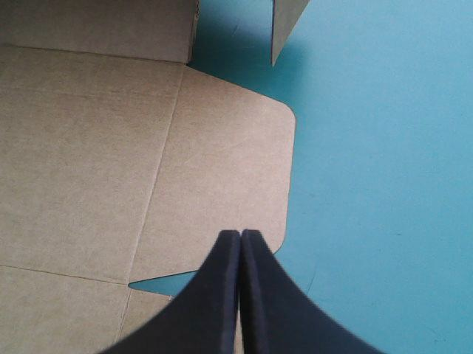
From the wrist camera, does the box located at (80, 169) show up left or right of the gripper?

left

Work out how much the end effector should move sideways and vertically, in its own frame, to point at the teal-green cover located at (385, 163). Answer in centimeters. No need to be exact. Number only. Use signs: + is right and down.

(+11, +2)

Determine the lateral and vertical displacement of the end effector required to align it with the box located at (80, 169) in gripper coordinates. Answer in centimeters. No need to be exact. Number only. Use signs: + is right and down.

(-12, +3)

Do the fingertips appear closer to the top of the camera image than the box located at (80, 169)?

no

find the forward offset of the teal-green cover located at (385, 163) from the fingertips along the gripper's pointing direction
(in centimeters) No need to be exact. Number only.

14

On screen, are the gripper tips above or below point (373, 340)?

above

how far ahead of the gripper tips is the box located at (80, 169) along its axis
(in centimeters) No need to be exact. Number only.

15

